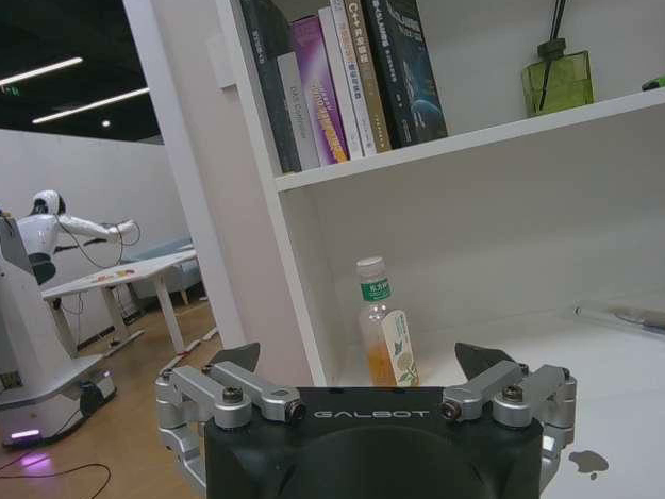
**Give the depth of pixel column 40, row 39 relative to the camera.**
547.3 cm

**What's the distance to the orange-drink bottle @ column 386, row 328 from the camera position?**
57.2 cm

**What depth would a depth sensor at the camera report for pixel column 111, row 362?**
343.5 cm

